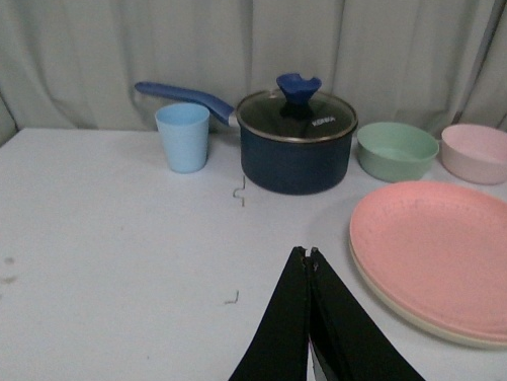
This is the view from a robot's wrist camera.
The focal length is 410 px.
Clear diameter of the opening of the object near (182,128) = 0.070 m
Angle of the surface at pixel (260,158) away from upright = 5 degrees
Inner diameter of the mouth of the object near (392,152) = 0.113 m
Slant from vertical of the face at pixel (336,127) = 75 degrees
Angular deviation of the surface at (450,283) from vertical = 88 degrees
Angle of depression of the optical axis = 36 degrees
